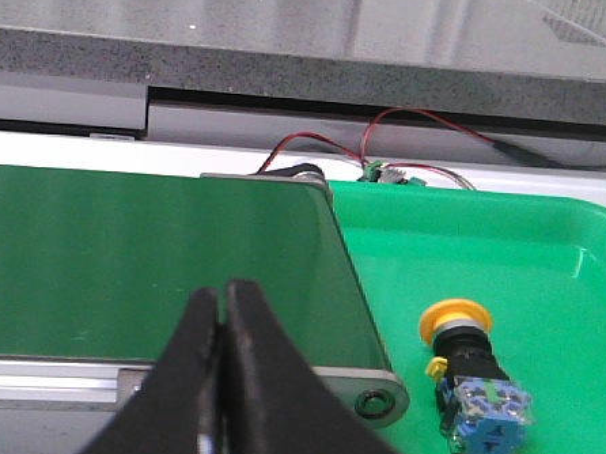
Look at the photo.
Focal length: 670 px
Relative to the fingertips, is the button or the bright green tray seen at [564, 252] nearer?
The button.
From the wrist camera, does the green belt show up left or right of the gripper?
Left.
Would the hand remain short of the green belt following a 8 cm forward move along its axis?
Yes.
